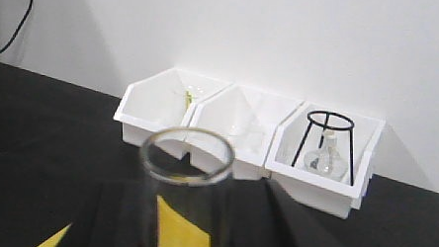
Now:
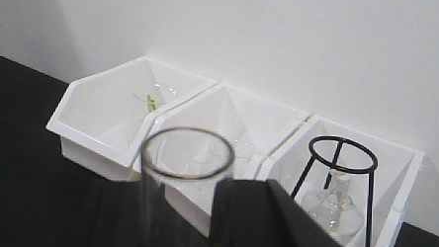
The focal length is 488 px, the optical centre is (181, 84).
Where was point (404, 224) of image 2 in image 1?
[375, 175]
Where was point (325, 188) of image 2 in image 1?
[320, 147]
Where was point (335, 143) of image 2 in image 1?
[324, 115]
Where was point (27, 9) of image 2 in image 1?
[73, 37]
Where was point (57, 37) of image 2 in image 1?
[99, 57]
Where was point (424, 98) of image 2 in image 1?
[382, 82]
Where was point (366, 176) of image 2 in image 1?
[347, 133]
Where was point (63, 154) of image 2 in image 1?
[124, 139]
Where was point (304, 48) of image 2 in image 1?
[296, 53]
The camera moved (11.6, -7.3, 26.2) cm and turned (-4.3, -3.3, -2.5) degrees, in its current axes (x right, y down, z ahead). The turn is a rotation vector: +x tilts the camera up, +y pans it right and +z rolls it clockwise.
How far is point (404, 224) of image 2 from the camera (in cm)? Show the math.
Match in image 1: (375, 175)
Lens distortion: small
With the camera's turn undone = (375, 175) rotated by (4.3, 3.3, 2.5) degrees = (402, 148)
Shift in y = 148 − 224 = -76 px
Pixels from centre = 148 − 84 = 64 px
Depth = (focal length × move down − pixels from centre × move ahead) ÷ shift = (488 × (-7.3) − 64 × 26.2) ÷ (-76) = (-3562.4 − 1676.8) ÷ (-76) = -5239.2 ÷ (-76) = 68.9 cm
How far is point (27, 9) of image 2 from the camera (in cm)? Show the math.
Match in image 1: (73, 37)
Lens distortion: small
With the camera's turn undone = (73, 37) rotated by (4.3, 3.3, 2.5) degrees = (104, -4)
Shift in x = 104 − 27 = 77 px
Pixels from centre = 104 − 181 = -77 px
Depth = (focal length × move right − pixels from centre × move ahead) ÷ shift = (488 × 11.6 − (-77) × 26.2) ÷ 77 = (5660.8 − (-2017.4)) ÷ 77 = 7678.2 ÷ 77 = 99.7 cm
